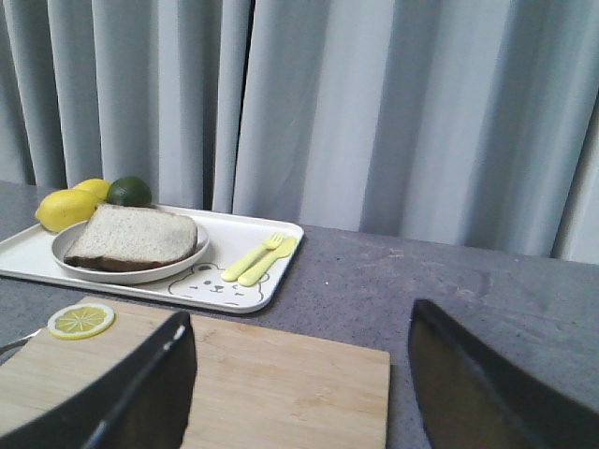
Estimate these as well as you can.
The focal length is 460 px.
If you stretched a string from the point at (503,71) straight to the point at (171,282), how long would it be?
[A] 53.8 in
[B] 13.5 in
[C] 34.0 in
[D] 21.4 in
[D] 21.4 in
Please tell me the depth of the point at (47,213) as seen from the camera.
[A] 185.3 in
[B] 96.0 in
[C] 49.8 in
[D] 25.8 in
[D] 25.8 in
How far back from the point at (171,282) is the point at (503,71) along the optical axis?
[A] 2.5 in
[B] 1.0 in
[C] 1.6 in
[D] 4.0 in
[D] 4.0 in
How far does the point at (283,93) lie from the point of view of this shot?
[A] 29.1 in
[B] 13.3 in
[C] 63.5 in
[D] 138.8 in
[A] 29.1 in
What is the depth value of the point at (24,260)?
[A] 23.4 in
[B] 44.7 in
[A] 23.4 in
